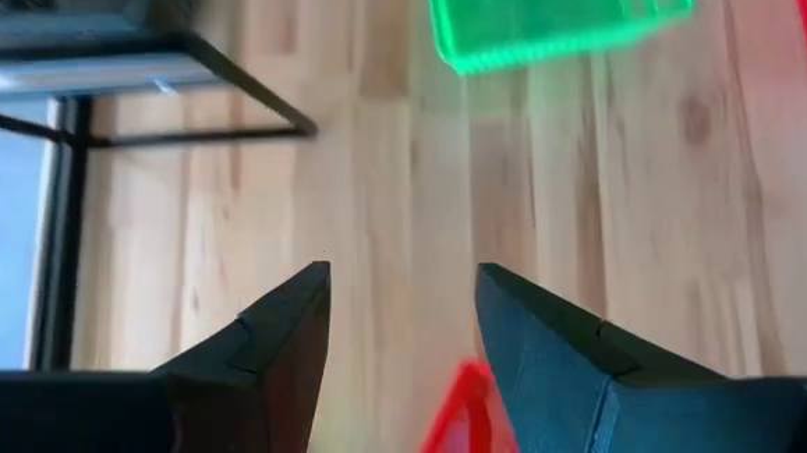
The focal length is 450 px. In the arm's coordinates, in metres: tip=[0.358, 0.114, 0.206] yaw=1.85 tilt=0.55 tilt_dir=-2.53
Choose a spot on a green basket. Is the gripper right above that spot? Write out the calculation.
Green basket: pixel (527, 6)
Spot straight below the gripper: (446, 283)
Gap right in the picture ≈ 0.067 m
Gap up in the picture ≈ 0.204 m
Picture right, in the arm's axes = (cos(yaw), sin(yaw)) = (cos(1.85), sin(1.85)) = (-0.276, 0.961)
Picture up, in the arm's axes = (-sin(yaw), cos(yaw)) = (-0.961, -0.276)
Move = gap right · picture right + gap up · picture up = 0.067 · (-0.276, 0.961) + 0.204 · (-0.961, -0.276) = (-0.215, 0.008) m
Target = tip + move = (0.358, 0.114) + (-0.215, 0.008) = (0.143, 0.122) m
Distance to move = √((-0.215)² + 0.008²) = 0.215 m
Lined up (within 0.02 m)? 0.215 ≥ 0.02, so no
